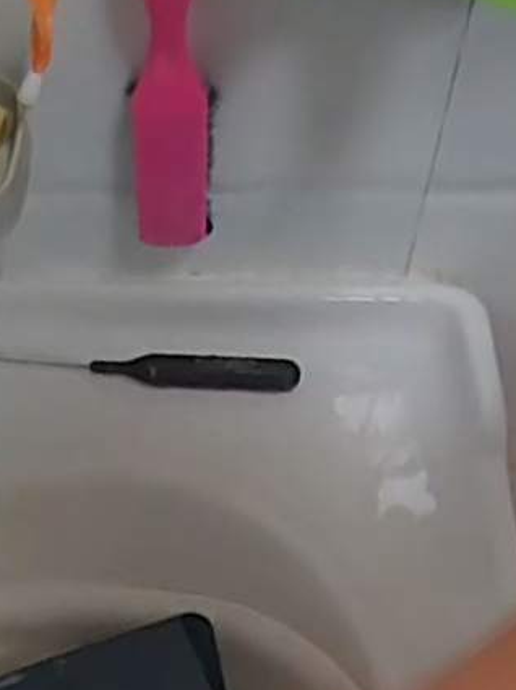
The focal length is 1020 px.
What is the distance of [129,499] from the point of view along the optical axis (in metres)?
0.579

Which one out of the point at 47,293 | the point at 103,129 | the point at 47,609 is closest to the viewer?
the point at 47,609

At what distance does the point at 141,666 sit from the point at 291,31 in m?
0.295

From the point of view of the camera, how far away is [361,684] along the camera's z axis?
50.3cm

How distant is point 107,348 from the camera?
61.6 centimetres

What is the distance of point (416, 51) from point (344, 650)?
0.301 m

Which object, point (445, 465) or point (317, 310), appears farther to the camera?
point (317, 310)

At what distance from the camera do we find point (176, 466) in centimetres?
59.1

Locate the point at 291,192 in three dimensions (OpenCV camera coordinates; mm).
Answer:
(18, -86, 585)

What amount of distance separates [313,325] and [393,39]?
0.626 feet

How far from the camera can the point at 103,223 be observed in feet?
1.985

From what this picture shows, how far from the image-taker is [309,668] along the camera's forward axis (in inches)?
19.78

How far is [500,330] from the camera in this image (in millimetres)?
671

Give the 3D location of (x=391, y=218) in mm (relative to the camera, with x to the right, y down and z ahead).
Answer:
(78, -75, 615)

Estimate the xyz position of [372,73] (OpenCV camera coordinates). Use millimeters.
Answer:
(57, -136, 521)

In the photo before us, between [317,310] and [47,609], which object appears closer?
[47,609]

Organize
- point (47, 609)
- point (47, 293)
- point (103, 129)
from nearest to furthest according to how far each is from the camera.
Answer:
1. point (47, 609)
2. point (103, 129)
3. point (47, 293)

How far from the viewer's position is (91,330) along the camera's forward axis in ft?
2.027

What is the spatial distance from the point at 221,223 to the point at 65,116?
108 mm

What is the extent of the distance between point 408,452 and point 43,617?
22.0cm

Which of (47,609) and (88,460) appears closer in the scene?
(47,609)

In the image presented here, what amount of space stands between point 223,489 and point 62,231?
18.0 centimetres

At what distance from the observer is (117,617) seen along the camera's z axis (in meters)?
0.508
